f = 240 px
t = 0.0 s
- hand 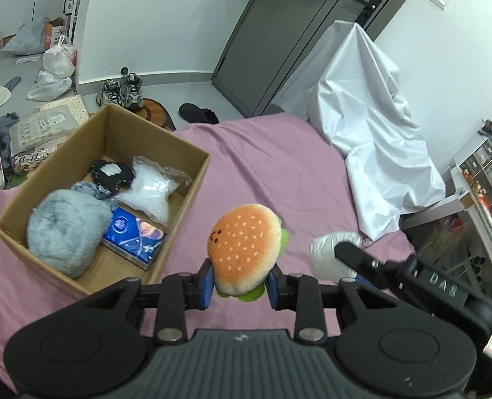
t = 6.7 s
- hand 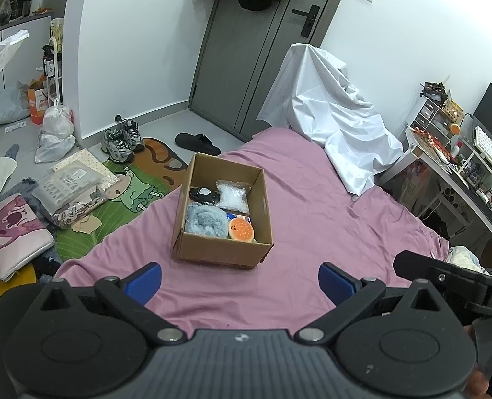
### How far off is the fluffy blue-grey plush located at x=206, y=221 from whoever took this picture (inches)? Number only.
15.3

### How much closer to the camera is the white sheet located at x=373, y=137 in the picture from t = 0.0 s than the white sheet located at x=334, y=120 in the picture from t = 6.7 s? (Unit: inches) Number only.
10.2

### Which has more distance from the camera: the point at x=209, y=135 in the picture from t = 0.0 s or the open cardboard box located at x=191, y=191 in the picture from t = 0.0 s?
point at x=209, y=135 in the picture from t = 0.0 s

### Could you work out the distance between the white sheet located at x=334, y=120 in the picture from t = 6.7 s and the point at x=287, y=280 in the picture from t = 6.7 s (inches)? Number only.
28.6

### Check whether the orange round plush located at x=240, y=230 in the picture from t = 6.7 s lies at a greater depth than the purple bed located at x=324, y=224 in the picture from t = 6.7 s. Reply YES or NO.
NO

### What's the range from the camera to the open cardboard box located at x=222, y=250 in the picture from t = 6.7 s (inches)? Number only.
14.3

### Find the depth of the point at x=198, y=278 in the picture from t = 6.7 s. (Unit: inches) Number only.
15.0

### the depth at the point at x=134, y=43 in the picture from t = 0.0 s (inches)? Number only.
35.0

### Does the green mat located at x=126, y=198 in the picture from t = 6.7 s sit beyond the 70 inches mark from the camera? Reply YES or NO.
NO

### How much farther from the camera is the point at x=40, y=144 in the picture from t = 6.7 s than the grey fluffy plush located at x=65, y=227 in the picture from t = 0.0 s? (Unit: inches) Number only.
28.0

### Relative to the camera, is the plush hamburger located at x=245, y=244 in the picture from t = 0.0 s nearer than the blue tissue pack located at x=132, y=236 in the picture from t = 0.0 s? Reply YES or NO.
YES

